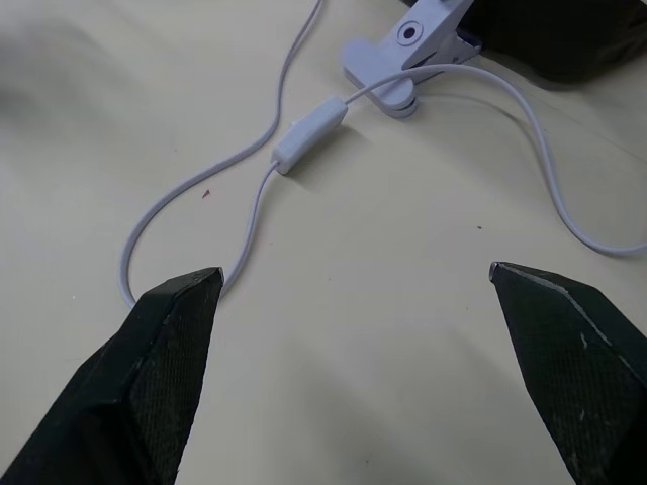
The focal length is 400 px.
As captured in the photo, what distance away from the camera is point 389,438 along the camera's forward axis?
15.4 cm

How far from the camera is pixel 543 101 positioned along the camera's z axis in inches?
11.04

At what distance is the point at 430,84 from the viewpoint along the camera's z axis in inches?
11.52

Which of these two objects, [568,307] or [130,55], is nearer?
[568,307]

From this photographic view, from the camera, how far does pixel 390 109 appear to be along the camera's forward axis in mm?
273

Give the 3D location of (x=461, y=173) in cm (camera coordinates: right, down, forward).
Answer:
(9.1, -4.4, 25.3)

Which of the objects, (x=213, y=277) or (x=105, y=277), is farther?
(x=105, y=277)

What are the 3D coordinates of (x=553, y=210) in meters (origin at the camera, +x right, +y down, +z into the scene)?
(0.141, -0.019, 0.236)

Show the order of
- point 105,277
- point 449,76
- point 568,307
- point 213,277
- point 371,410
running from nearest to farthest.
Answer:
point 568,307 < point 213,277 < point 371,410 < point 105,277 < point 449,76

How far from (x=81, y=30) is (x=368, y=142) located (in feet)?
0.910

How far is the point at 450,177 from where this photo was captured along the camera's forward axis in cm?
25.1

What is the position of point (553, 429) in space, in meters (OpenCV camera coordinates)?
(0.045, 0.036, 0.076)

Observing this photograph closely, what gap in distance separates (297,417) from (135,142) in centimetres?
21.5

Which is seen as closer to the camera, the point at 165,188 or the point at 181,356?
the point at 181,356

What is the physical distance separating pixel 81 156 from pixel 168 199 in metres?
0.077

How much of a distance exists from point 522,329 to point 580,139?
234mm

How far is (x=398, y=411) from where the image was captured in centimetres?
15.8

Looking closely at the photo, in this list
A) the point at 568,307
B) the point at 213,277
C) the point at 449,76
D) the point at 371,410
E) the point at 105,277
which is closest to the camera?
the point at 568,307

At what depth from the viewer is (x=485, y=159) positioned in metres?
0.258

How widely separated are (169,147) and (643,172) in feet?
1.011

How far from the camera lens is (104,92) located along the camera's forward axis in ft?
0.988

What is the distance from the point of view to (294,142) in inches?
9.56

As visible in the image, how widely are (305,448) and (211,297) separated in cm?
8.9
